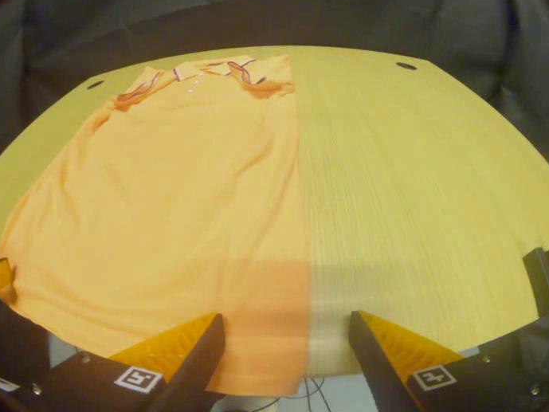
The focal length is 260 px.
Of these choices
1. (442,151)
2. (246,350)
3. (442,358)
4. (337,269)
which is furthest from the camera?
(442,151)

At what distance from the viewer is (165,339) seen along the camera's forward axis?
0.105m

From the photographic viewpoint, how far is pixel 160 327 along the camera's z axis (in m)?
0.137

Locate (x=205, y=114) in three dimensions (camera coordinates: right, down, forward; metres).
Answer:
(-0.091, -0.136, 0.307)

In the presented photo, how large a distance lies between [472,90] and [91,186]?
0.981m

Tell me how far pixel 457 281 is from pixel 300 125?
0.792 feet

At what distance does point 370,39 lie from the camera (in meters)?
0.558

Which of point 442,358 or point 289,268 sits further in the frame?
point 289,268

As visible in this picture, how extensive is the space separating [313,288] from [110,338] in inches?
5.92

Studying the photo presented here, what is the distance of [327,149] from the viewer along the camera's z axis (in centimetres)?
25.0

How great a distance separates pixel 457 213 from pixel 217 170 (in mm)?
228

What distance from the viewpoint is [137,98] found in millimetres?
348

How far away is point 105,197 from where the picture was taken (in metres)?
0.213

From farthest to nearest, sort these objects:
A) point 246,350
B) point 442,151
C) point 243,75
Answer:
point 243,75
point 442,151
point 246,350

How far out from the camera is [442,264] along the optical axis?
159mm

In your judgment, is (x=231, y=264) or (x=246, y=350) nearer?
(x=246, y=350)

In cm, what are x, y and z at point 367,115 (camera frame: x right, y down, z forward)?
(12.1, -13.6, 30.0)

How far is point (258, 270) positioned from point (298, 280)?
0.027m

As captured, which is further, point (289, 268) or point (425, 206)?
point (425, 206)

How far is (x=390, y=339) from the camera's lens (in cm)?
10.0

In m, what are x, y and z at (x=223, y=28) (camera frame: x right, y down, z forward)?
(-0.154, -0.576, 0.550)

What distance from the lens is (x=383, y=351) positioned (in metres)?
0.091

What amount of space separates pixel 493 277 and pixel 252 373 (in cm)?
20.1
